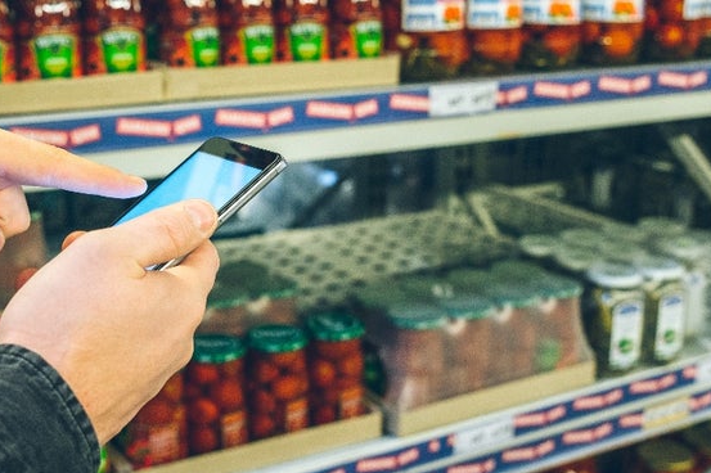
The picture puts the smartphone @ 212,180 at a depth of 30in.
